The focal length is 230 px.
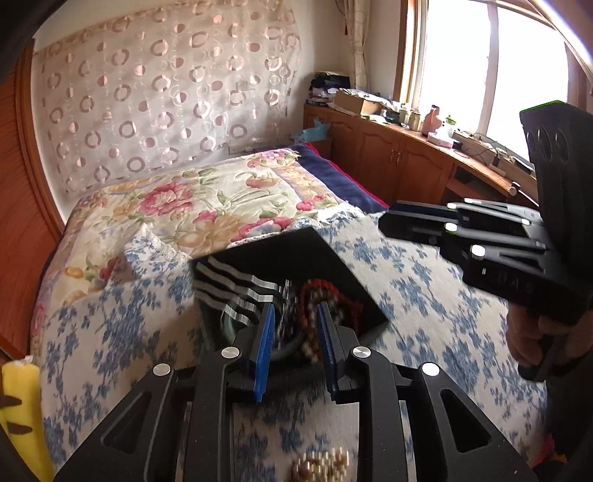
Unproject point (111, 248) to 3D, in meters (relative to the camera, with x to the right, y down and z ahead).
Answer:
(-0.687, -0.015, 0.644)

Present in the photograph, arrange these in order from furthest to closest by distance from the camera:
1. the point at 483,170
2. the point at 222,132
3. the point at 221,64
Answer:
the point at 222,132 > the point at 221,64 > the point at 483,170

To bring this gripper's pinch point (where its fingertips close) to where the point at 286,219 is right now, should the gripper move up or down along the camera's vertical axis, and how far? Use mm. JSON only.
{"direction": "up", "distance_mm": 150}

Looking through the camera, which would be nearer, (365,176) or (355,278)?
(355,278)

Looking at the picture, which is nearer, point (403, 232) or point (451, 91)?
point (403, 232)

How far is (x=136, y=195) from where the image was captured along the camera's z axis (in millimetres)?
923

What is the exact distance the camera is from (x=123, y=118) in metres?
1.151

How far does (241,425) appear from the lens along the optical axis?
0.455 ft

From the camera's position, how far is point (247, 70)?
141.1 cm

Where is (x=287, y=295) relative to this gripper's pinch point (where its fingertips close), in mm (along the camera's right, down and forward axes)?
(-7, 2, 62)

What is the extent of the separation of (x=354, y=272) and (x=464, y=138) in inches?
61.77

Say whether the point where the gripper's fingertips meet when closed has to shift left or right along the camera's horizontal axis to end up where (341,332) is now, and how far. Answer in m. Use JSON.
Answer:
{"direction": "right", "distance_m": 0.020}

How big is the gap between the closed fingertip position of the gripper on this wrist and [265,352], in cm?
4.5

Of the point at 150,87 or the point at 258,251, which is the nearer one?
the point at 258,251

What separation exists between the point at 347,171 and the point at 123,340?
182.1 cm

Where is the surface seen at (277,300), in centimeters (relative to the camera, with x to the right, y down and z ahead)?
(-1.6, 4.1, 19.0)

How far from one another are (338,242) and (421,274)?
0.120 meters

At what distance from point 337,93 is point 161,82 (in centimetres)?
141.4

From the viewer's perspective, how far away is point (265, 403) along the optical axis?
0.508 ft

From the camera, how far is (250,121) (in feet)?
5.707

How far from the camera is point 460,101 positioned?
106.8cm

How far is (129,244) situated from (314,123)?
177.0 cm

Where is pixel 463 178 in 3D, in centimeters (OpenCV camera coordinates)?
(92.7, -40.8, 96.7)

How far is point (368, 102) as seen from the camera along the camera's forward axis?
135.5 centimetres

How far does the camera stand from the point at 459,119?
1150mm

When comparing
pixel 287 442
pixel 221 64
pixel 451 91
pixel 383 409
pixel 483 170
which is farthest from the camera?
pixel 221 64

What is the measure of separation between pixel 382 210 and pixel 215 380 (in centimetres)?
93.9
